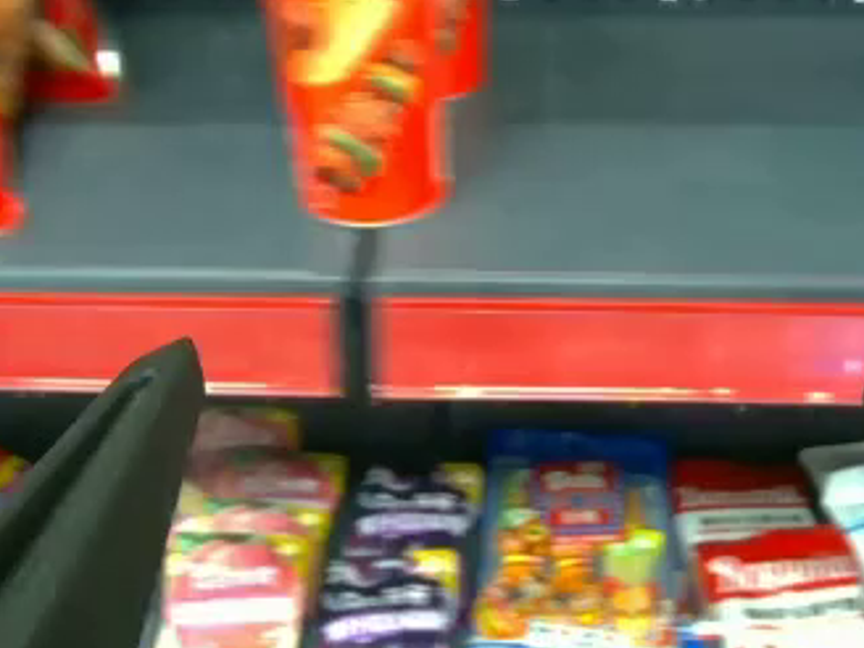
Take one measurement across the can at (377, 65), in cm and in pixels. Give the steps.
True size ~ 6.2 cm
Endpoints: (279, 82), (432, 57)
Apparent size = sqrt((432 - 279)**2 + (82 - 57)**2) = 155 px
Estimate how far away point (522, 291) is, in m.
0.341
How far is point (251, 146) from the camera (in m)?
0.431
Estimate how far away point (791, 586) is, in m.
0.683
